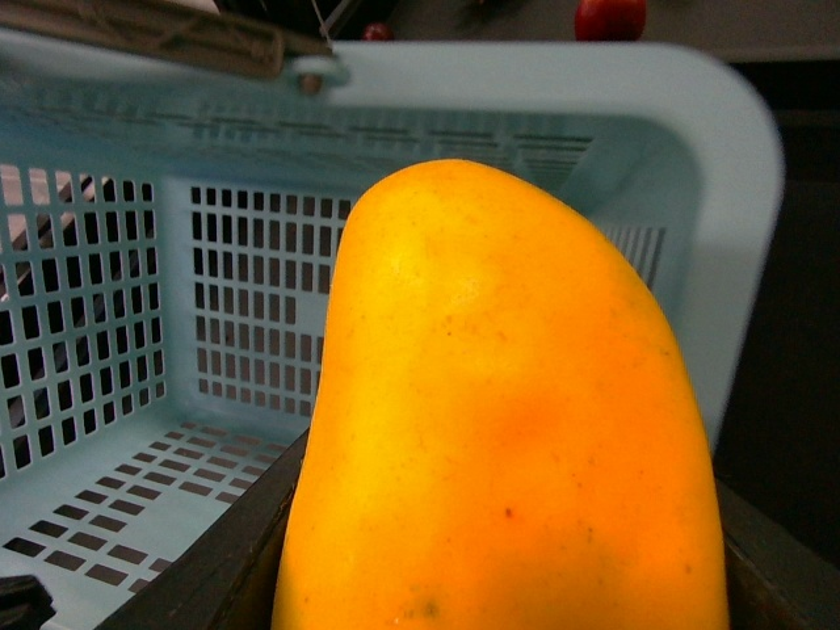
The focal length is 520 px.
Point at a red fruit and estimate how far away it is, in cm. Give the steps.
Position in the image: (601, 20)
Opposite edges: (575, 20), (645, 20)
Size in pixels = 645 - 575 = 70 px
Physical size ≈ 9.4 cm
Distance from the camera = focal length × physical size / size in pixels = 520 × 9.4 / 70 = 69.8 cm
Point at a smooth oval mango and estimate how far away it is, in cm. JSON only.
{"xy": [505, 475], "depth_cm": 6.2}
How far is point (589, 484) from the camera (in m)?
0.063
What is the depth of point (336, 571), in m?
0.061
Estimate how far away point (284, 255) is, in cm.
38.2
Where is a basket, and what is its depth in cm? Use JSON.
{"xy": [179, 197], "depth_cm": 38.6}
